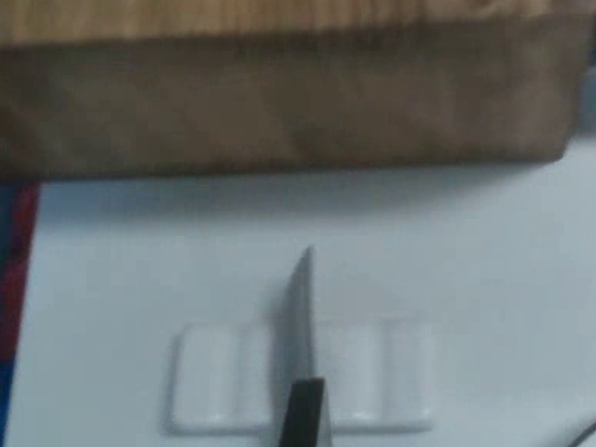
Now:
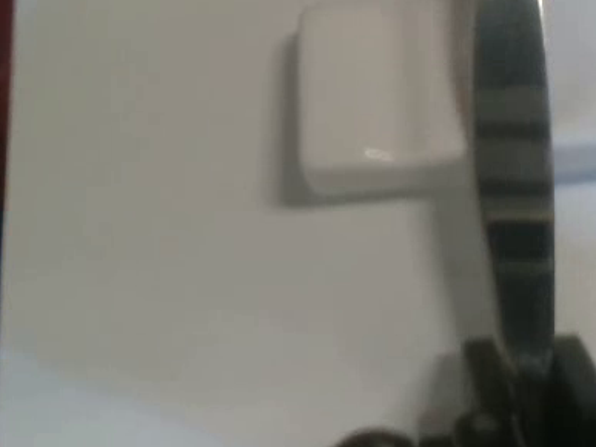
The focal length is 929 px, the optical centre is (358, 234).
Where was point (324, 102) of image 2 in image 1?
[190, 382]
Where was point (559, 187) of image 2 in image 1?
[325, 436]
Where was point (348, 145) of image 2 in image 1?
[200, 409]
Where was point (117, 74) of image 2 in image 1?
[81, 346]
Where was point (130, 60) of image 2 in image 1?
[90, 338]
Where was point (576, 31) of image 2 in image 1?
[331, 354]
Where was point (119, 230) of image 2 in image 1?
[72, 441]
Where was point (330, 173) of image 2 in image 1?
[189, 424]
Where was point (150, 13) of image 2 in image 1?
[104, 309]
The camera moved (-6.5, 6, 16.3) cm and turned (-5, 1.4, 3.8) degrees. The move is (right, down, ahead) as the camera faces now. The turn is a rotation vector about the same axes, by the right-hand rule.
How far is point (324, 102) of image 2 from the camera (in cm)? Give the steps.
In image 1: (190, 382)
Lens distortion: small
Without the rotation = (190, 382) rotated by (5, -1.4, -3.8) degrees = (176, 312)
Parallax in y = 312 - 102 = 210 px
Pixels from centre = 312 - 234 = 78 px
Depth = (focal length × move down - pixels from centre × move ahead) / parallax = (929 × 6 - 78 × 16.3) / 210 = (5574 - 1271.4) / 210 = 4302.6 / 210 = 20.5 cm
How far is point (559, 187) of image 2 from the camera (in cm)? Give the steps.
In image 1: (325, 436)
Lens distortion: small
Without the rotation = (325, 436) rotated by (5, -1.4, -3.8) degrees = (314, 355)
Parallax in x = 314 - 559 = -245 px
Pixels from centre = 314 - 358 = -44 px
Depth = (focal length × move right - pixels from centre × move ahead) / parallax = (929 × (-6.5) - (-44) × 16.3) / (-245) = (-6038.5 - (-717.2)) / (-245) = -5321.3 / (-245) = 21.7 cm
